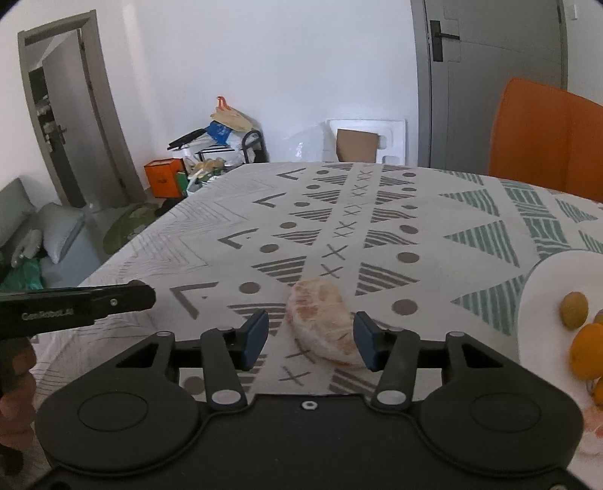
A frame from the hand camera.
is the spot at 319,375 further away than 0.2 meters from cam
Answer yes or no.
no
Pick the farther one: the spot at 136,195 or the spot at 406,279.
The spot at 136,195 sits farther back.
Where along the depth axis is the spot at 383,123, counting from the camera, in meters? No need to be exact.
It's about 1.4 meters away.
the spot at 317,321 or the spot at 362,66 nearer to camera
The spot at 317,321, it seems.
What is the distance between the camera and the spot at 132,131, in meters? No need to be exact.
Somewhere near 2.0 meters.
how far away is the spot at 319,375 from the spot at 383,123
[meters] No need to be exact.
Roughly 1.5 meters.
